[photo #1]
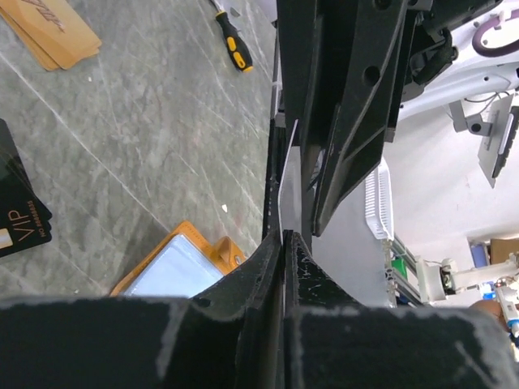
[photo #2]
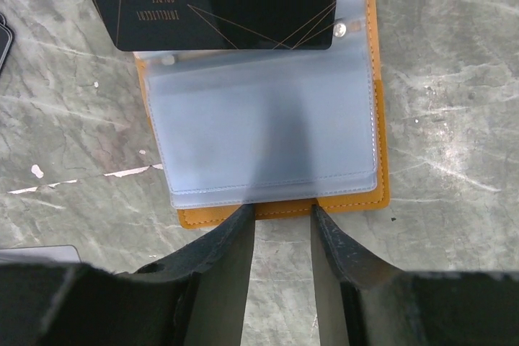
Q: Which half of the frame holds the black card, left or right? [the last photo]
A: left
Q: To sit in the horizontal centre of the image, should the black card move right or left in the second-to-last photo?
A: right
